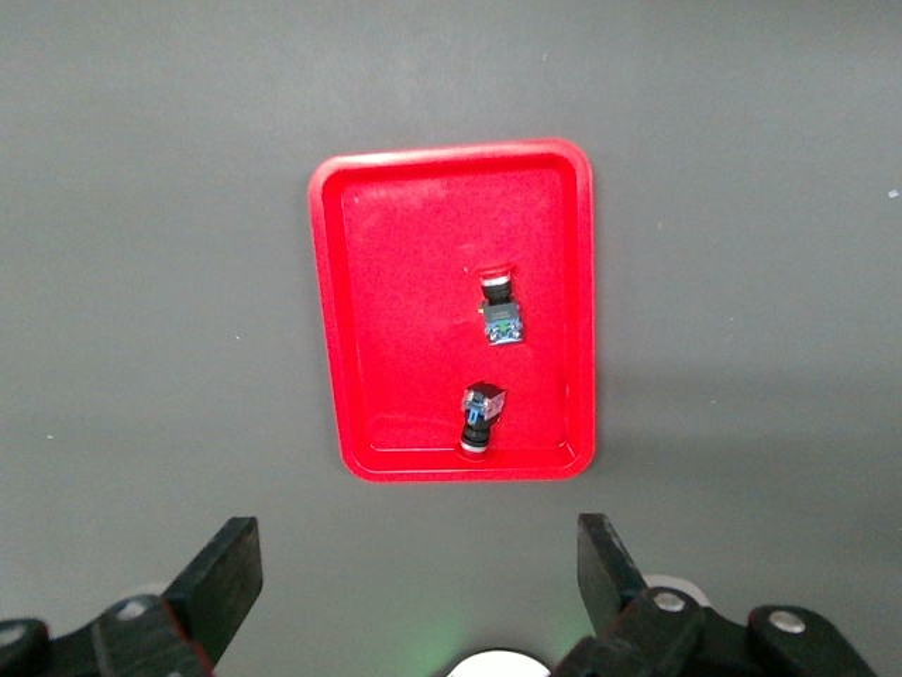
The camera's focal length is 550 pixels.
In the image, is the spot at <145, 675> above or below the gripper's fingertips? below
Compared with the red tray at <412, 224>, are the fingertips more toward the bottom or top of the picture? bottom
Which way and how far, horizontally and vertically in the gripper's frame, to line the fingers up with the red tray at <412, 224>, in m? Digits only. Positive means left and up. 0.033, 0.147
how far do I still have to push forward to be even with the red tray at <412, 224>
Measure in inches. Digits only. 15.5
